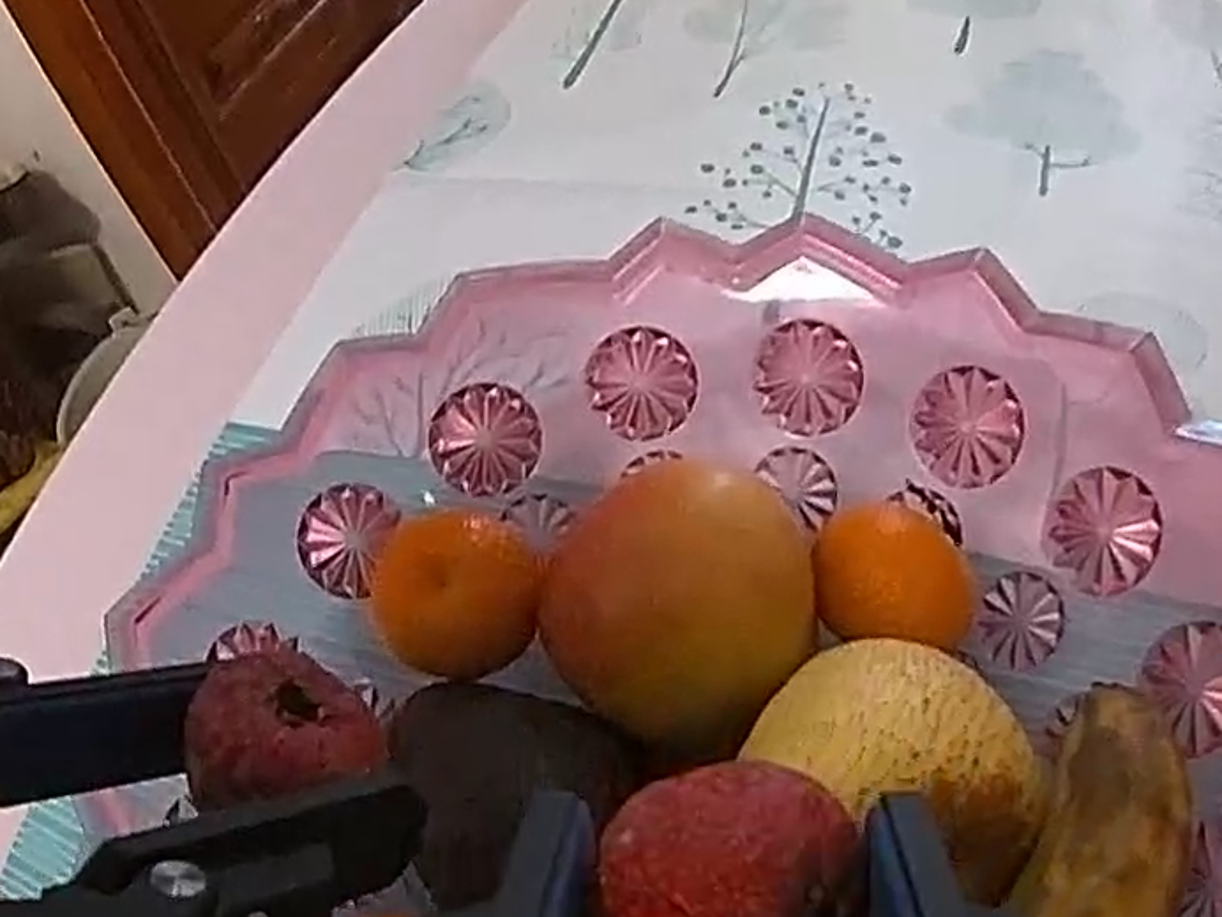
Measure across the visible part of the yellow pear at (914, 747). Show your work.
True size ≈ 5.5 cm
Endpoints: (796, 676), (1041, 824)
Size in the image = √((1041 - 796)² + (824 - 676)²) = 286 px
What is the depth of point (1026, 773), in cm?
19.5
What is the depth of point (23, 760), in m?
0.136
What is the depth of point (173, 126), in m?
1.072
